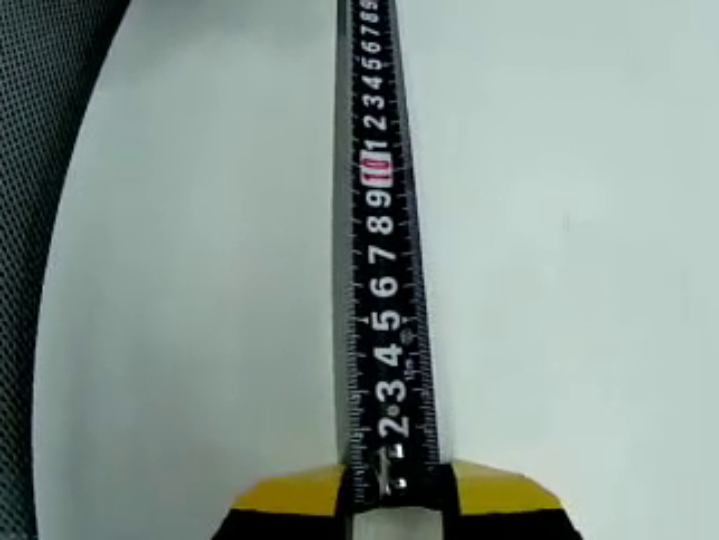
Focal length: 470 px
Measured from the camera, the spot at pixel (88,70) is 219mm away.
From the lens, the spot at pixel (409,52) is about 181mm away.
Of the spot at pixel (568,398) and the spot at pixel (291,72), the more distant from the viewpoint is the spot at pixel (291,72).
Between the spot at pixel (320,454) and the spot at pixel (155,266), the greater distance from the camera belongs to the spot at pixel (155,266).
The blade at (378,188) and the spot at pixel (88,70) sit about 195mm from each other.
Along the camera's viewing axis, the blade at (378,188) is 147mm out.
